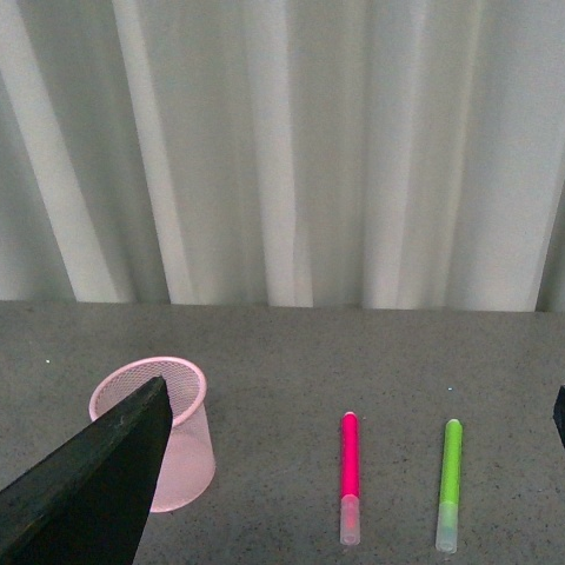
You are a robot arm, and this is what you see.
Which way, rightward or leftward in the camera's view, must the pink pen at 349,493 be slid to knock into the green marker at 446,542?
rightward
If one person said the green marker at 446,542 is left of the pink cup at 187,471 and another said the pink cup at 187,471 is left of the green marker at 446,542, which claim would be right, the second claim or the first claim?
the second claim
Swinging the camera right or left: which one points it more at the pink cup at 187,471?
left
